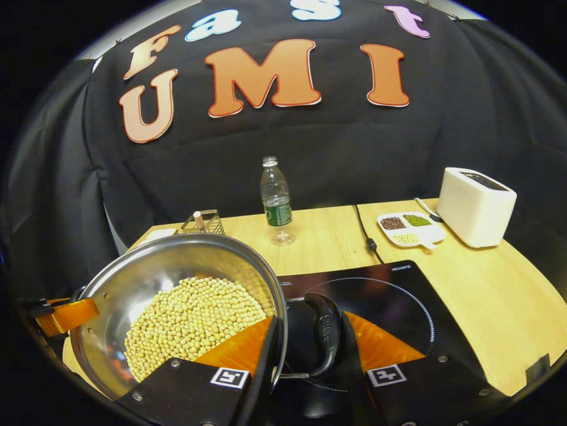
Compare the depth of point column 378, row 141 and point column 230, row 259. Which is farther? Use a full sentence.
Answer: Given point column 378, row 141 and point column 230, row 259, the farther one from the lens is point column 378, row 141.
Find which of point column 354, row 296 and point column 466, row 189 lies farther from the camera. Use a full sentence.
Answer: Between point column 354, row 296 and point column 466, row 189, the object deeper in the scene is point column 466, row 189.
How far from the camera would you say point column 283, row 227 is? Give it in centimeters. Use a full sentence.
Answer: Looking through the camera, point column 283, row 227 is about 51.4 cm away.
